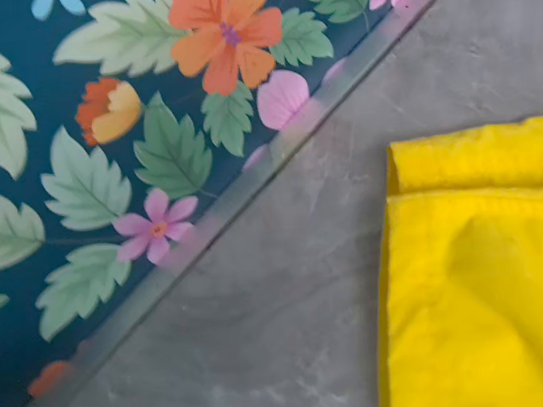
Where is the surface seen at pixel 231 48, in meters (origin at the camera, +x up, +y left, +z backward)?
(0.091, 0.023, -0.312)

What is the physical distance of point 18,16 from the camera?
0.811 ft

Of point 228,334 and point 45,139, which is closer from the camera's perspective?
point 45,139

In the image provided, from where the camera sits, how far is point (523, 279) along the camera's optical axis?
22.4 cm

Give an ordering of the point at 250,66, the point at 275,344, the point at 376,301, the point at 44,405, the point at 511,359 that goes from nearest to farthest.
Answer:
the point at 511,359, the point at 376,301, the point at 275,344, the point at 250,66, the point at 44,405

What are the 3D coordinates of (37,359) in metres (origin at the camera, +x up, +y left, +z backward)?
(-0.102, 0.159, -0.379)

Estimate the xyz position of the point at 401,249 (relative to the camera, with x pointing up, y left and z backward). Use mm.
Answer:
(-23, -69, -251)

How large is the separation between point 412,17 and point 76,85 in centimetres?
22.0

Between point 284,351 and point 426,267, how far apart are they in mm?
98

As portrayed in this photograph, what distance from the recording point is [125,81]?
0.291m

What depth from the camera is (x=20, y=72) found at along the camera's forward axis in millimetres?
262

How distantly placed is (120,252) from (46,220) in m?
0.058

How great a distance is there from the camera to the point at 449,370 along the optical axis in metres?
0.226

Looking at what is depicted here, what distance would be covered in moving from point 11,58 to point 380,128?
202 millimetres

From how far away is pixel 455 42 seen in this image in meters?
0.306

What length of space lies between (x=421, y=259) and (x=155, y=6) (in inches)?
7.49

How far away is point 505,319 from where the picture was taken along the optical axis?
22.3 centimetres

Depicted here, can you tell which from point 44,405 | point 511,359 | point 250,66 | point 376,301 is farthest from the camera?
point 44,405

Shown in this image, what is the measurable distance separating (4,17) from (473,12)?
265mm

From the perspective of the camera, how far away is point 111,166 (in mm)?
319

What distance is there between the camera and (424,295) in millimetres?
242

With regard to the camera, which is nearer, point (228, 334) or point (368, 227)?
point (368, 227)

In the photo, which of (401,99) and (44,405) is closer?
(401,99)
